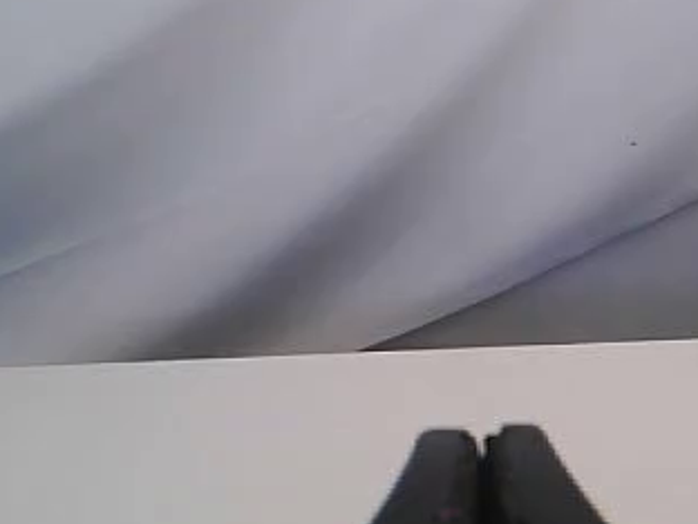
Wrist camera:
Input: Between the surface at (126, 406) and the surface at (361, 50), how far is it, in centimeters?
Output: Roughly 38.2 centimeters
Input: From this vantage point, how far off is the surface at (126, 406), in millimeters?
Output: Roughly 684 millimeters
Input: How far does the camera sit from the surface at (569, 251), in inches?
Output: Roughly 38.9 inches
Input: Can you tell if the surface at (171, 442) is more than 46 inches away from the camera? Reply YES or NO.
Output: NO
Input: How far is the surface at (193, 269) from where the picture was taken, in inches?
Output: Roughly 39.0 inches
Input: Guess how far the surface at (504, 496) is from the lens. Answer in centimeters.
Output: Roughly 9.7 centimeters
